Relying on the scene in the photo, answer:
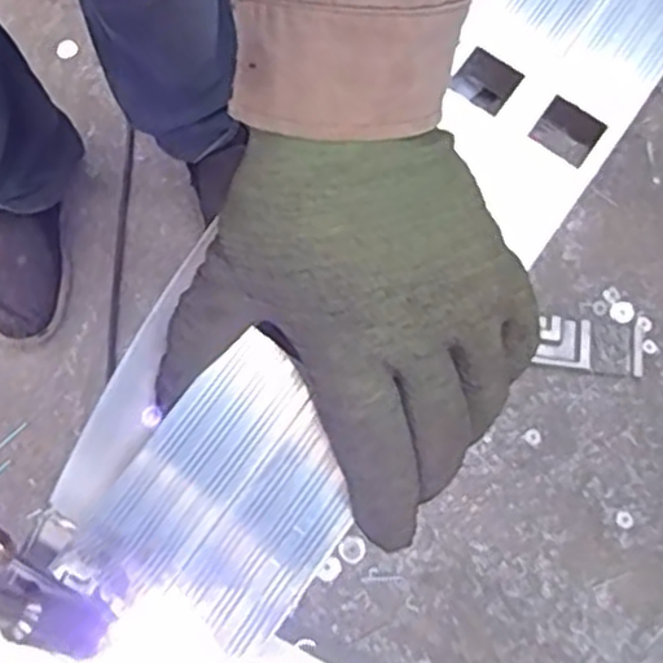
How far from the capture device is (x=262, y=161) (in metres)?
0.309

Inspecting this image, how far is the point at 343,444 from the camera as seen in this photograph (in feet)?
1.024

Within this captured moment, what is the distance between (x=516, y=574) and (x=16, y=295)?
64.5 centimetres

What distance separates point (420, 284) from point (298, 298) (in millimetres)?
43

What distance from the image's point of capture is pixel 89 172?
106.8 cm

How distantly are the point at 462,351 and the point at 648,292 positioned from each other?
2.688 ft

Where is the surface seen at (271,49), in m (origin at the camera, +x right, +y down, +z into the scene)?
(-0.022, -0.101, 0.293)

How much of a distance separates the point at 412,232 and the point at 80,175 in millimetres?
861

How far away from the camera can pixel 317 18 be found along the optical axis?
0.278 m

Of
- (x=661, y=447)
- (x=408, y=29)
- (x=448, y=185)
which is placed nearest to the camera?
(x=408, y=29)

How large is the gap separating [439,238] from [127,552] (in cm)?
16.8

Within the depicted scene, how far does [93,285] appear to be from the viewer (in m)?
1.039

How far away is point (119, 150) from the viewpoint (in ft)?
3.527

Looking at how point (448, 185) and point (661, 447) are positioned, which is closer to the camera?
point (448, 185)

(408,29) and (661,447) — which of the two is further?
(661,447)

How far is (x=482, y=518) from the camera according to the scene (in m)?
1.017

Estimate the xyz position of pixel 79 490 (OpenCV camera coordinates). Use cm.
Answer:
(-10.5, 6.4, 36.3)

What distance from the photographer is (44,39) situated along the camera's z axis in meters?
1.113

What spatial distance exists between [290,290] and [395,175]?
0.183 ft

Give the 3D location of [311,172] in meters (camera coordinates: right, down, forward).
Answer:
(-0.007, -0.057, 0.297)

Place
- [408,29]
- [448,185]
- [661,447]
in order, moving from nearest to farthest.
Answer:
[408,29] → [448,185] → [661,447]

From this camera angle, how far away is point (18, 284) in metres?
0.997
